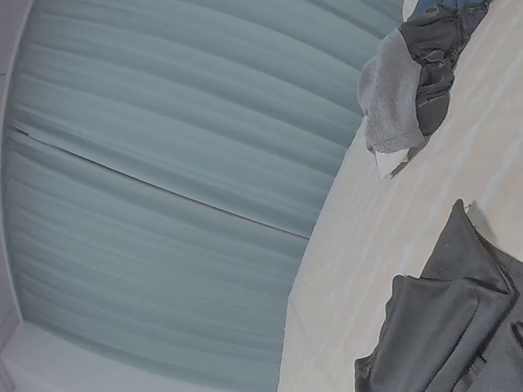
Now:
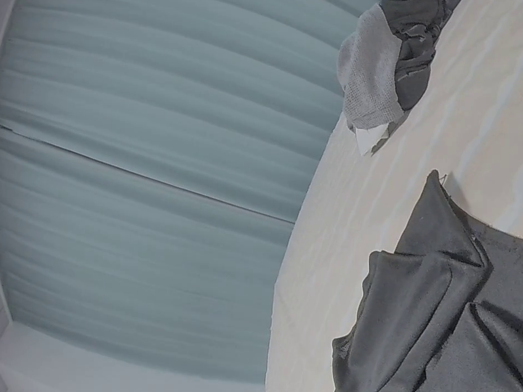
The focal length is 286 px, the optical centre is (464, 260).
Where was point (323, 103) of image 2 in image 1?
[337, 120]
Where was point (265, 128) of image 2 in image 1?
[280, 143]
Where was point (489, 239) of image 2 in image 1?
[514, 270]
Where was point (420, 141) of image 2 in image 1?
[442, 168]
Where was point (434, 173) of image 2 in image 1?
[459, 202]
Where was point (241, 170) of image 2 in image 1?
[256, 184]
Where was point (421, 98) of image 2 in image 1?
[441, 125]
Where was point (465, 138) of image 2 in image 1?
[489, 170]
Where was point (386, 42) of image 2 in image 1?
[407, 68]
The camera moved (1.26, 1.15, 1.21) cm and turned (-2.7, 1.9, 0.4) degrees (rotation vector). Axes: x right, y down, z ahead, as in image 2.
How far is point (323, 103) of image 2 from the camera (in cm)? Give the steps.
Same point in image 1: (337, 120)
Lens distortion: too large to triangulate
Depth by eye ≈ 131.3 cm
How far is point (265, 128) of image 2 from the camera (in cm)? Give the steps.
Same point in image 1: (280, 143)
Lens distortion: too large to triangulate
Depth by eye ≈ 124.7 cm
